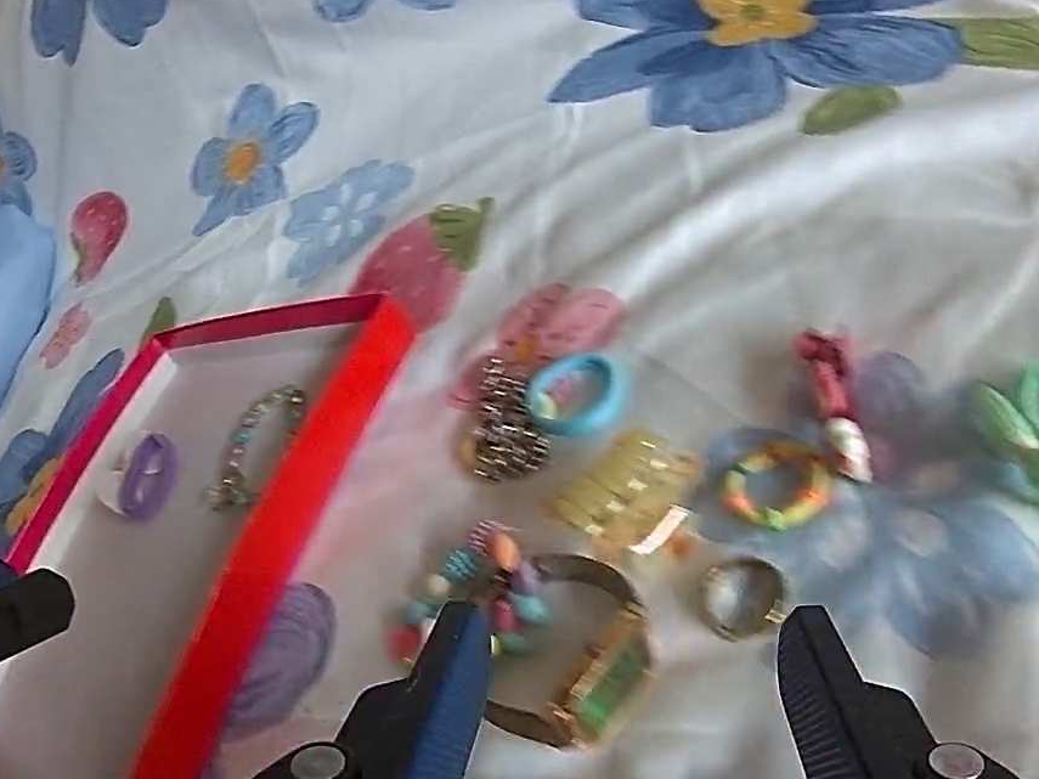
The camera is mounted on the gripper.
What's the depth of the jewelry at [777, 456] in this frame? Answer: 22.4 centimetres
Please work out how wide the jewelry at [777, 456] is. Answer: 3.2 centimetres
